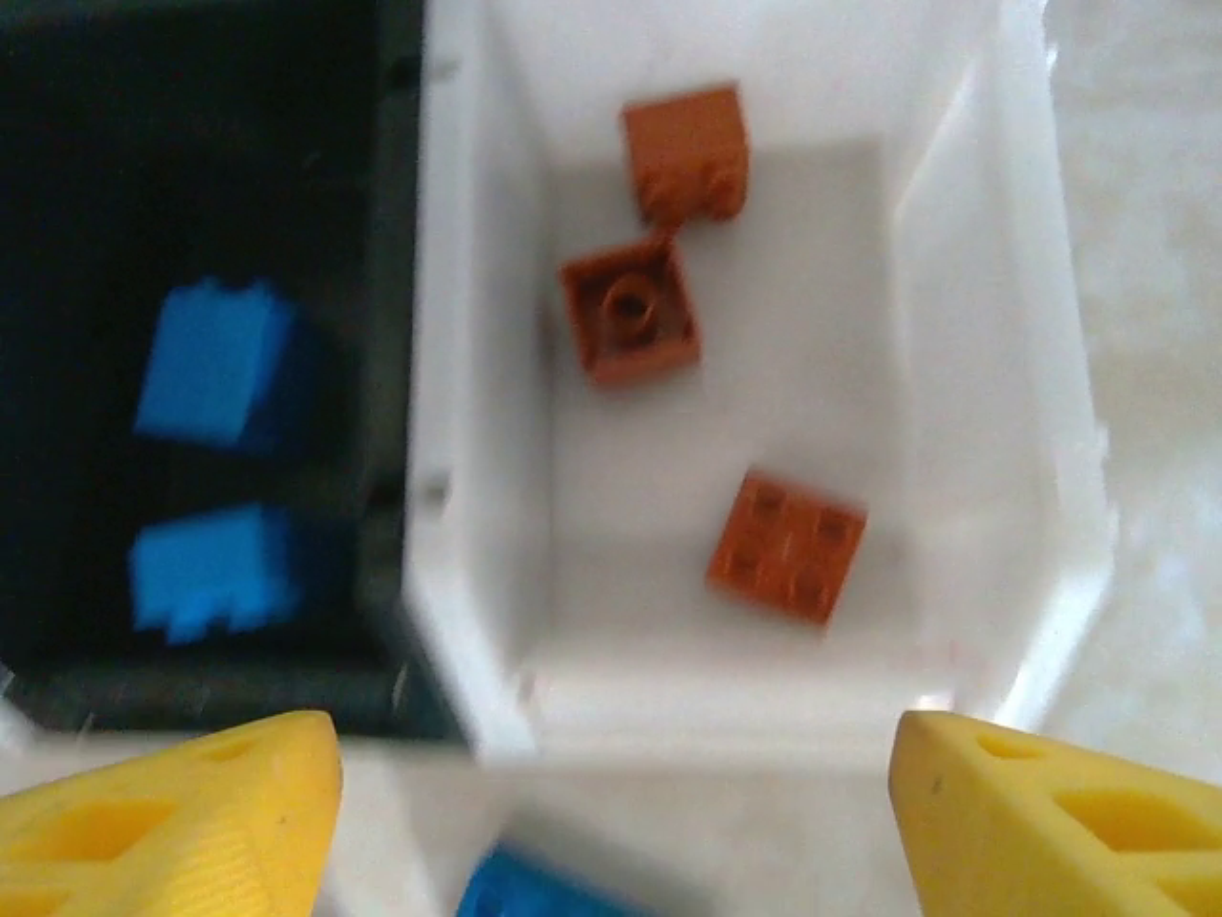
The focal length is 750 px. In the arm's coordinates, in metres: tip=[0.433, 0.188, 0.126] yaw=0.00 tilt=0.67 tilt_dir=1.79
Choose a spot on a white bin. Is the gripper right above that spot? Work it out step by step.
White bin: pixel (468, 383)
Spot straight below the gripper: (667, 696)
Offset right in the picture ≈ -0.034 m
Offset up in the picture ≈ 0.061 m
Picture right, in the arm's axes = (cos(yaw), sin(yaw)) = (cos(0.00), sin(0.00)) = (1.000, 0.000)
Picture up, in the arm's axes = (-sin(yaw), cos(yaw)) = (0.000, 1.000)
Move = offset right * picture right + offset up * picture up = -0.034 * (1.000, 0.000) + 0.061 * (0.000, 1.000) = (-0.034, 0.061) m
Target = tip + move = (0.433, 0.188) + (-0.034, 0.061) = (0.399, 0.249) m
Length of the move = sqrt((-0.034)^2 + 0.061^2) = 0.070 m
Lined up (within 0.02 m)? 0.070 >= 0.02, so no
